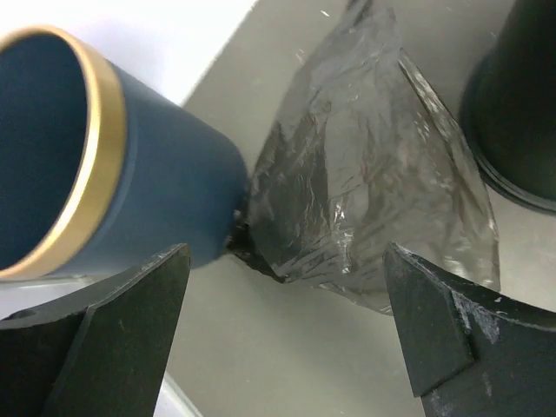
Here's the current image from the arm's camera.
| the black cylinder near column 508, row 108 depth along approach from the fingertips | 165 millimetres. |
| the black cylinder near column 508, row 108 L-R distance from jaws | 186 millimetres to the right. |
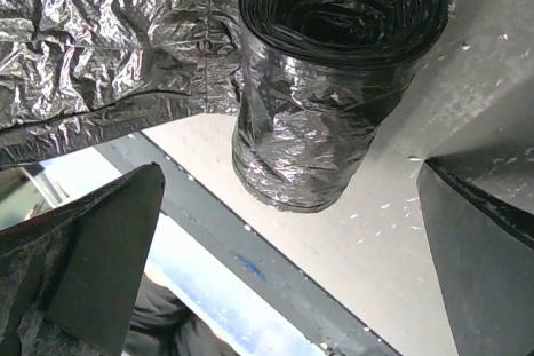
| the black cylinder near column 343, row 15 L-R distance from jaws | 13 millimetres to the right. |
